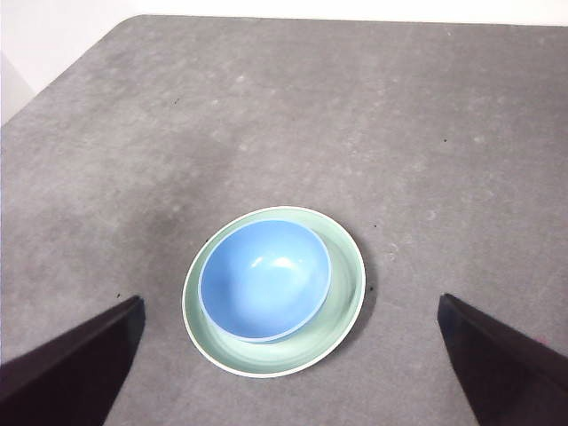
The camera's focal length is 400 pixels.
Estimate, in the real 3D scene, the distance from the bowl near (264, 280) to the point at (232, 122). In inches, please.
The 3D distance between the bowl near (264, 280) and the point at (232, 122) comes to 11.7 in.
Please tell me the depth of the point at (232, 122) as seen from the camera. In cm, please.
The depth of the point at (232, 122) is 64.4 cm.
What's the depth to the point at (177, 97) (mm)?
The camera is separated from the point at (177, 97) by 718 mm.
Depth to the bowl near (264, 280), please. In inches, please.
Seen from the camera, the bowl near (264, 280) lies at a depth of 18.0 in.
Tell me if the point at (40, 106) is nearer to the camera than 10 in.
No.
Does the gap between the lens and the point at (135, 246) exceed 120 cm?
No.
